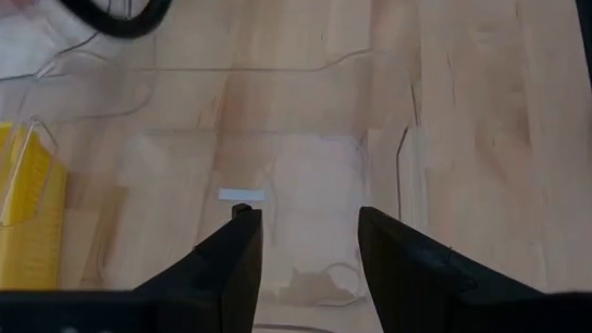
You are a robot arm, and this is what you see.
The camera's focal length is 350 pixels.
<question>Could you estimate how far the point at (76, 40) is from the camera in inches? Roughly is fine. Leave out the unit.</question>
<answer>15</answer>
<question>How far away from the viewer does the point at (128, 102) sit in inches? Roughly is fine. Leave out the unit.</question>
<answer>14</answer>
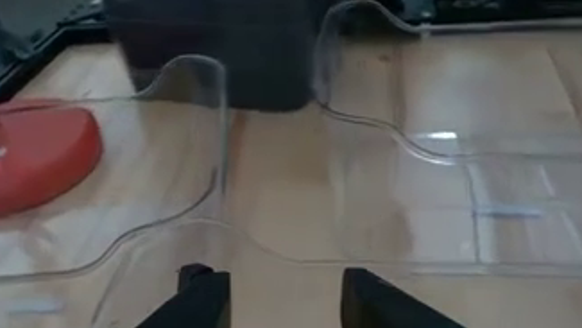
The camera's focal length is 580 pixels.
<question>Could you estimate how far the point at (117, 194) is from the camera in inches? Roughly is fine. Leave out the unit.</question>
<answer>17</answer>
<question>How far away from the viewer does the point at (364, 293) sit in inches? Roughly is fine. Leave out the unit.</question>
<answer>4</answer>
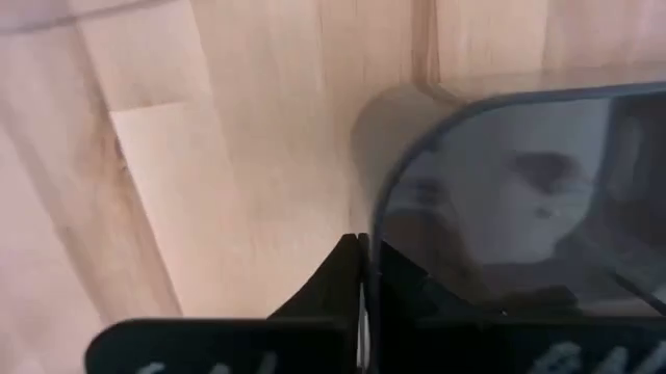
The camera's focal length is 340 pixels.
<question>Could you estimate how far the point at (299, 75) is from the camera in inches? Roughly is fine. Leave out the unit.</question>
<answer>5</answer>
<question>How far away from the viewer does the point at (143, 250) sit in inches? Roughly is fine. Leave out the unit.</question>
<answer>6</answer>
